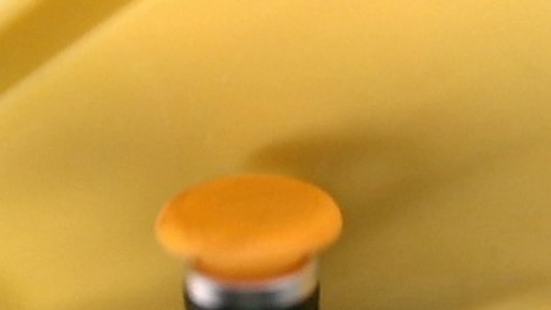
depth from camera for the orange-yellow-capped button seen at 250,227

I'd say 13.5 cm.

